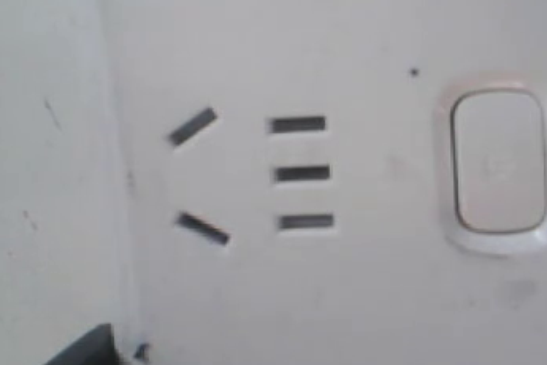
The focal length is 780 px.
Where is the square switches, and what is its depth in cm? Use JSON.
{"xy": [500, 162], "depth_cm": 8.6}
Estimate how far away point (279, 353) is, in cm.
9.4
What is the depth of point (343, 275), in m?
0.091
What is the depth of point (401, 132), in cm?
8.7
